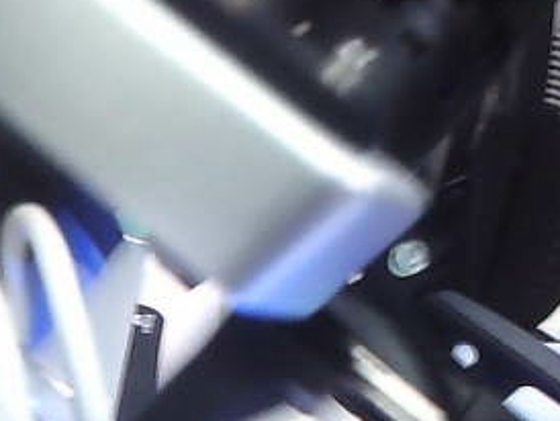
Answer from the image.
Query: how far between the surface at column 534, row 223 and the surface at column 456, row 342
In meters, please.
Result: 0.369 m.
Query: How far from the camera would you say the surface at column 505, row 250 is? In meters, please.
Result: 1.443 m.
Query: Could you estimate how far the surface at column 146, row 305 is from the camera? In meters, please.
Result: 0.733 m.
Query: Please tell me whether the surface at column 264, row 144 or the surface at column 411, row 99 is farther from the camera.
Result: The surface at column 411, row 99.
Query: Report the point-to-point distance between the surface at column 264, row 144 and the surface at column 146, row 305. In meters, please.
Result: 0.621 m.
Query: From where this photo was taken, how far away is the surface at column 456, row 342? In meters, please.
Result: 1.163 m.
